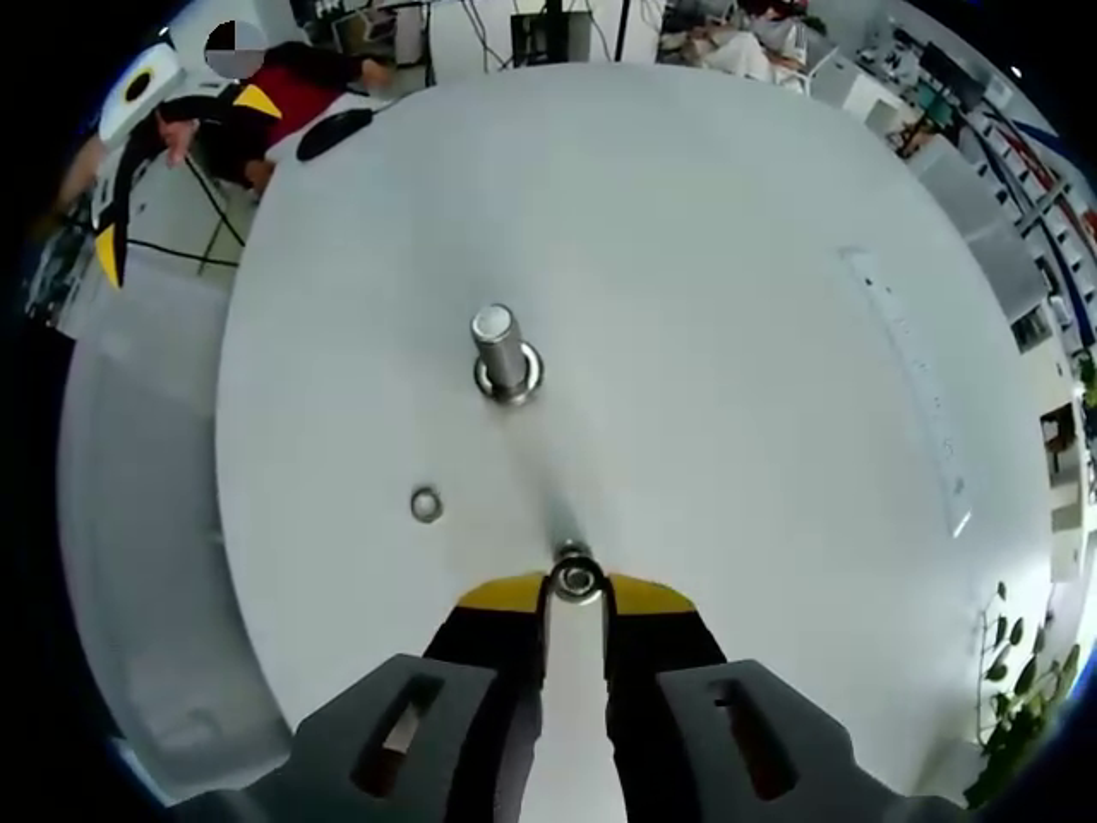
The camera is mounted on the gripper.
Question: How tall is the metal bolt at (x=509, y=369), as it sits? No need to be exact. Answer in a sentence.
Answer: I'd say 7 cm.

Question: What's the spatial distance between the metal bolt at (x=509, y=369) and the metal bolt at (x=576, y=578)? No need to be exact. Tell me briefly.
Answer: Looks like 9 cm.

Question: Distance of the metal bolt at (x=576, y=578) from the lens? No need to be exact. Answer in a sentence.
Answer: I'd say 12 cm.

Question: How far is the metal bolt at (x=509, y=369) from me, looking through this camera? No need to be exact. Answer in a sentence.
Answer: Its depth is about 16 cm.

